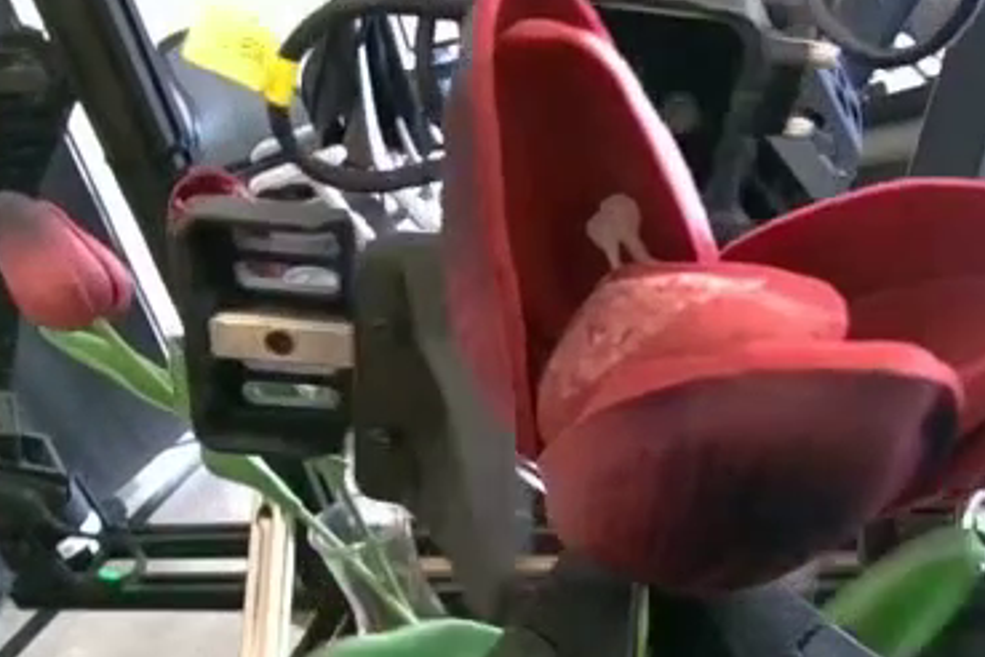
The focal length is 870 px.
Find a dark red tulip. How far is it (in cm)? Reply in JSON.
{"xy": [62, 271], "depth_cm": 27.3}
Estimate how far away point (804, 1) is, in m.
0.307
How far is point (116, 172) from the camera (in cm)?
43.0
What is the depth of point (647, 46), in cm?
17.0
